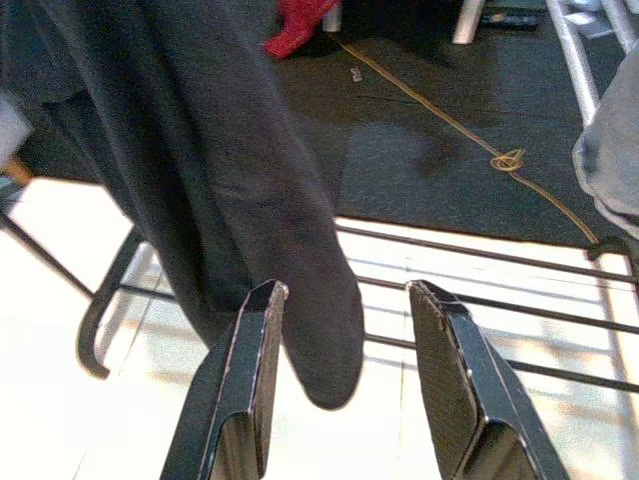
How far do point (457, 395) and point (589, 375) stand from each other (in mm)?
861

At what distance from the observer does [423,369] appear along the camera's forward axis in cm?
9.7

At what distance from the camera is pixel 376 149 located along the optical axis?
1.097 metres

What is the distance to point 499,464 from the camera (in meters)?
0.068

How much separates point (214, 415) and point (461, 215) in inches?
38.88

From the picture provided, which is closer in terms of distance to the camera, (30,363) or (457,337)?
(457,337)

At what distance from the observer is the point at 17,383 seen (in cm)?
77.5

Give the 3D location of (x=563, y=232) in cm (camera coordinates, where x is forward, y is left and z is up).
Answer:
(96.6, -57.3, 1.6)

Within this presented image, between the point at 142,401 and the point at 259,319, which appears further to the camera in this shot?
the point at 142,401

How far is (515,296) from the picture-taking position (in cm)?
88.4

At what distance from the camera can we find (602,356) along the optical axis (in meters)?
0.813

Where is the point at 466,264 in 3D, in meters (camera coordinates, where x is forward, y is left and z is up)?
(0.923, -0.326, -0.058)

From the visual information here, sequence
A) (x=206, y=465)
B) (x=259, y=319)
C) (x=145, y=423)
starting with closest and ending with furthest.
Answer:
1. (x=206, y=465)
2. (x=259, y=319)
3. (x=145, y=423)

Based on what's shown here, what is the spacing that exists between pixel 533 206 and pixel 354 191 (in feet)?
1.457

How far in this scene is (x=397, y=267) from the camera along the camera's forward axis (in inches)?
35.91

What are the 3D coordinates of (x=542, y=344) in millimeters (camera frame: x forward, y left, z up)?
(822, -445, -213)

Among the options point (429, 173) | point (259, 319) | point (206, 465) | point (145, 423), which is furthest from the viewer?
point (429, 173)

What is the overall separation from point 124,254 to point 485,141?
947 millimetres

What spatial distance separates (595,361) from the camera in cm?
80.6

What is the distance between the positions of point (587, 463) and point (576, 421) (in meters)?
0.067

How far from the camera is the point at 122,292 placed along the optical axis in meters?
0.884

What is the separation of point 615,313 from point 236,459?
103.3 cm

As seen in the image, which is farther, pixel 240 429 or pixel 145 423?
pixel 145 423
